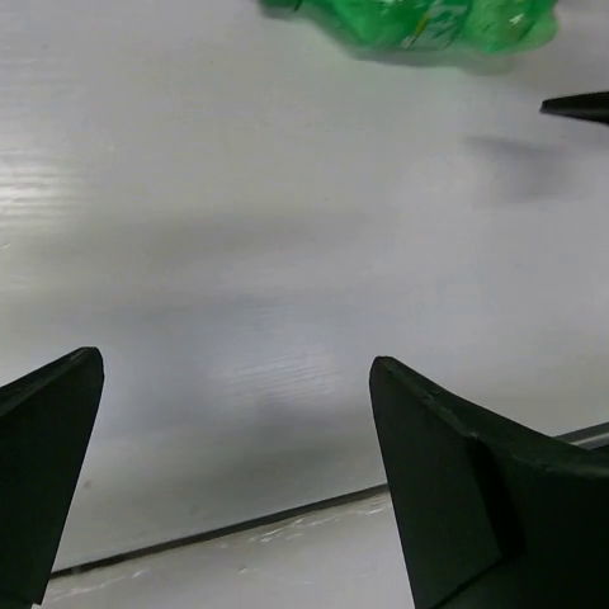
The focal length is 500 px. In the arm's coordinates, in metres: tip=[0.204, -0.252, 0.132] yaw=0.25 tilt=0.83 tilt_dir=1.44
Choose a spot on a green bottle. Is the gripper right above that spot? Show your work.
Green bottle: pixel (420, 24)
Going straight down, the gripper lands at: (157, 314)
Error right in the image: about 0.121 m
Error up in the image: about 0.142 m
Image right, in the arm's axes = (cos(yaw), sin(yaw)) = (cos(0.25), sin(0.25)) = (0.969, 0.247)
Image up, in the arm's axes = (-sin(yaw), cos(yaw)) = (-0.247, 0.969)
Move = error right * image right + error up * image up = 0.121 * (0.969, 0.247) + 0.142 * (-0.247, 0.969) = (0.082, 0.167) m
Target = tip + move = (0.204, -0.252) + (0.082, 0.167) = (0.286, -0.085) m
Distance to move = sqrt(0.082^2 + 0.167^2) = 0.186 m
Lined up (within 0.02 m)? 0.186 >= 0.02, so no
